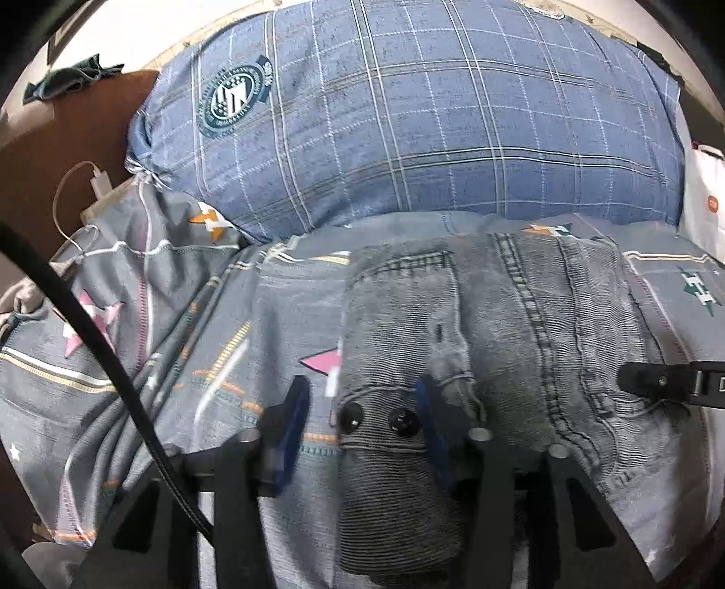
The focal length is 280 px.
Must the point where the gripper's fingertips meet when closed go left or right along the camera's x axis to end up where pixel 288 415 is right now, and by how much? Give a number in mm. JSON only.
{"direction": "left", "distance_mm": 24}

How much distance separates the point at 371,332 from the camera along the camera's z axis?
0.479 feet

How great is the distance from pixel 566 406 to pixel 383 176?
1.209 ft

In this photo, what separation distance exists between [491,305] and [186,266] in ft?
1.222

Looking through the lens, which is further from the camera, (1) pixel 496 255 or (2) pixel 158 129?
(2) pixel 158 129

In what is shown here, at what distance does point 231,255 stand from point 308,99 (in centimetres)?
27.7

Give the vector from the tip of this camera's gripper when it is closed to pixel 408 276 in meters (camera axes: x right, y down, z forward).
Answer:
(0.030, -0.056, 0.039)

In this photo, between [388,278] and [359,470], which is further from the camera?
[388,278]

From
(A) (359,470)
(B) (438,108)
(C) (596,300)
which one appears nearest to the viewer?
(A) (359,470)

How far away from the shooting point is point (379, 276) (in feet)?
0.575

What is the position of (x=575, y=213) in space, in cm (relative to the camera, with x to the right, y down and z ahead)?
(36.0, -16.3, 34.6)

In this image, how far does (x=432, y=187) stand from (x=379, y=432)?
367mm

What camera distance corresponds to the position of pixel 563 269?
0.141 meters

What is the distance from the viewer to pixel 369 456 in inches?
3.99

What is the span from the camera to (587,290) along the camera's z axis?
0.132 m

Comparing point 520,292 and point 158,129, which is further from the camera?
point 158,129

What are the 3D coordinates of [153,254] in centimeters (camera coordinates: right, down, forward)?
(-28.9, -7.7, 30.3)

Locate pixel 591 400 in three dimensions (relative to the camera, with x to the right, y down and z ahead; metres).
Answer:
(0.114, 0.045, 0.098)

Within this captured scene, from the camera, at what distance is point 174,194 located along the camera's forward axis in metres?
0.378

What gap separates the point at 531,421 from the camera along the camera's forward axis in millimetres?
99

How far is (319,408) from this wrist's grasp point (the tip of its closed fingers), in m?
0.064

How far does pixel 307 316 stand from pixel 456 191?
0.293m

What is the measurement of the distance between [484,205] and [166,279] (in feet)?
1.539

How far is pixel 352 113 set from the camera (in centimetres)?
33.4

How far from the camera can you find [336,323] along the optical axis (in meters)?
0.237

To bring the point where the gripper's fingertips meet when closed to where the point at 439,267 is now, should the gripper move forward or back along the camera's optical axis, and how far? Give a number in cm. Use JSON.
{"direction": "forward", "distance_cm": 3.8}

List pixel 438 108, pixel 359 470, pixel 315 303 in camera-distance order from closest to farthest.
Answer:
pixel 359 470 → pixel 315 303 → pixel 438 108
